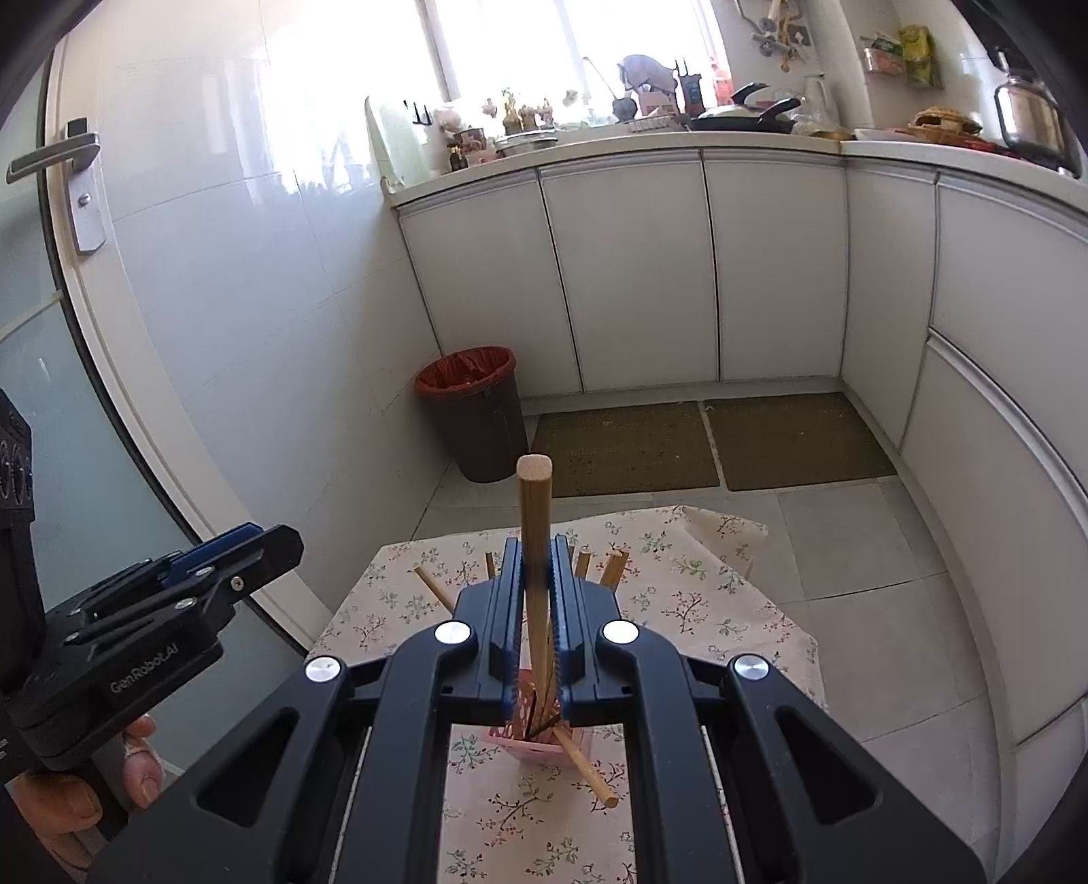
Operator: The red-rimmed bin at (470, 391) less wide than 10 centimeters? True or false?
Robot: false
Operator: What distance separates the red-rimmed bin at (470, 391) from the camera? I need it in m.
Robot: 0.944 meters
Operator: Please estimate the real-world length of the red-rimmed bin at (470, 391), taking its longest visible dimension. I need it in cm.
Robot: 36.8 centimeters
